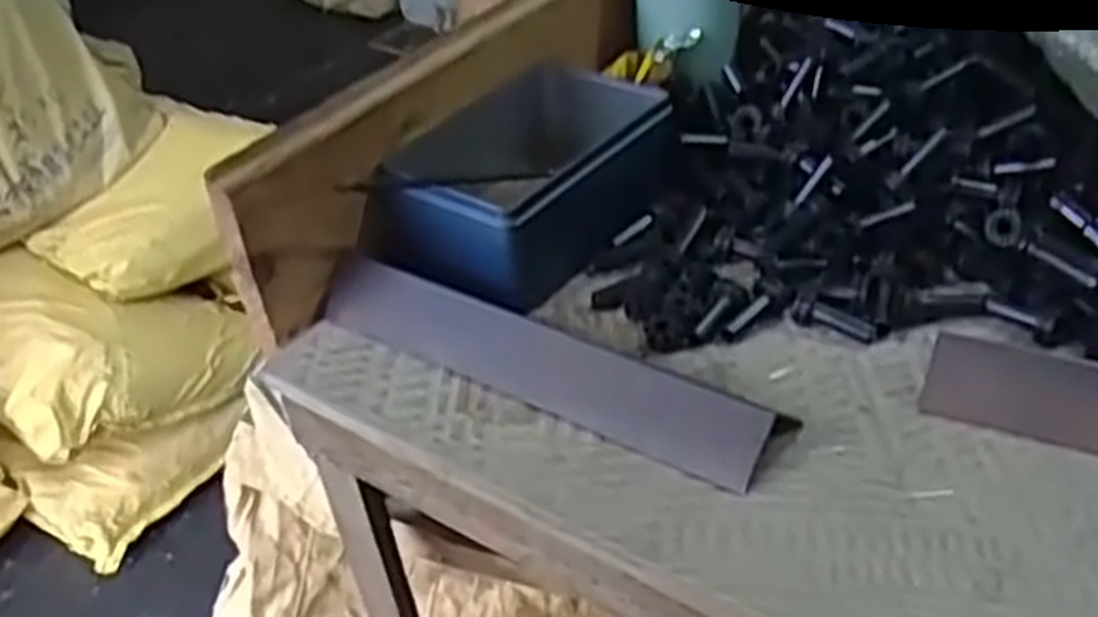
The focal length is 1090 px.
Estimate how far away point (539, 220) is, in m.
0.559
